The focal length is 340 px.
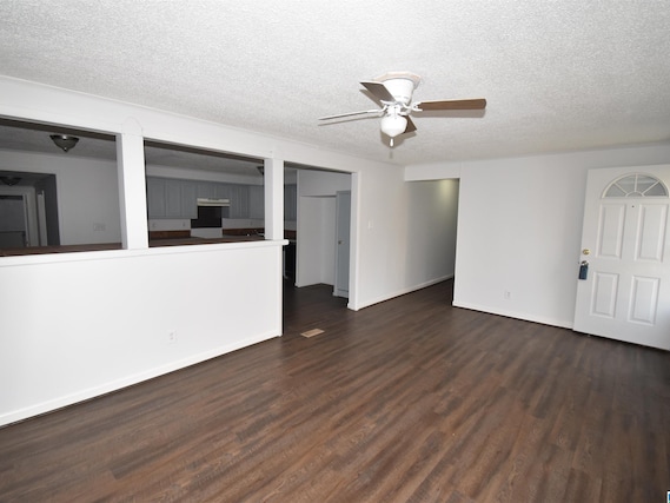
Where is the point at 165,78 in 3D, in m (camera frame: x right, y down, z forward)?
(-1.13, -1.15, 2.18)

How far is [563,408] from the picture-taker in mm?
2851

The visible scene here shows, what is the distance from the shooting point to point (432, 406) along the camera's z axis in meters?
2.80

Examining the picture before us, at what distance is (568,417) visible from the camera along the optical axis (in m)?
2.72

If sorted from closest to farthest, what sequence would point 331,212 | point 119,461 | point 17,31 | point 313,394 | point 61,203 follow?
1. point 17,31
2. point 119,461
3. point 313,394
4. point 61,203
5. point 331,212

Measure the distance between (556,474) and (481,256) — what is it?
3.80 m

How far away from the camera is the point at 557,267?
4863 mm

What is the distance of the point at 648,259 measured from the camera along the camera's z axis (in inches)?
161

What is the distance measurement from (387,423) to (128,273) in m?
2.48

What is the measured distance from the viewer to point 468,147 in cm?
437

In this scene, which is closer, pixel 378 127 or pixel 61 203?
pixel 378 127

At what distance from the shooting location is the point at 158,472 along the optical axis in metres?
1.97

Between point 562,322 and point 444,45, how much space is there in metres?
4.54

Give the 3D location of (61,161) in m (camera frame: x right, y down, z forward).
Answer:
(-4.15, -1.36, 4.90)

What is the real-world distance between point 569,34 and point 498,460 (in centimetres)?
245

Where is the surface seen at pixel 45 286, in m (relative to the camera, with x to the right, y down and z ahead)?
(-2.19, 0.27, 2.43)

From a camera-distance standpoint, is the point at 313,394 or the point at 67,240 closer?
the point at 313,394

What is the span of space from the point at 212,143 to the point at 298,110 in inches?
40.9

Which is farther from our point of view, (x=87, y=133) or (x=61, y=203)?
(x=61, y=203)

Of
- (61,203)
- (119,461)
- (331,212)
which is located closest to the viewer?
(119,461)

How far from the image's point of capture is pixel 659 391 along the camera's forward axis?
3.17m

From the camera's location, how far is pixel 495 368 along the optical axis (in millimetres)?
3538

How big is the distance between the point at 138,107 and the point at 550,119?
3593 mm
